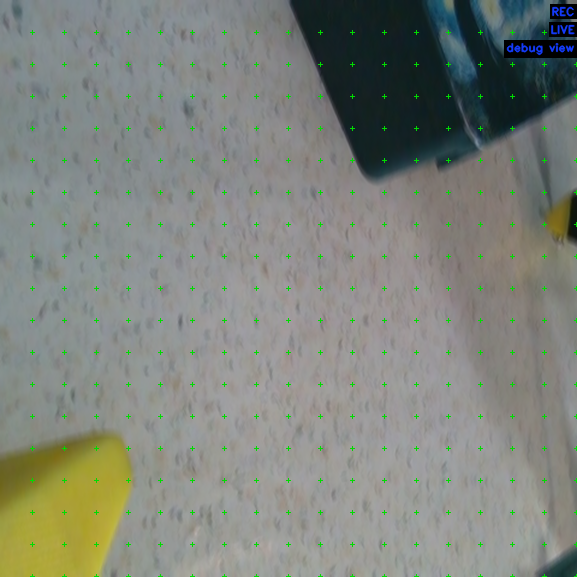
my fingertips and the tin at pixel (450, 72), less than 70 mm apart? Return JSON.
{"answer": false}

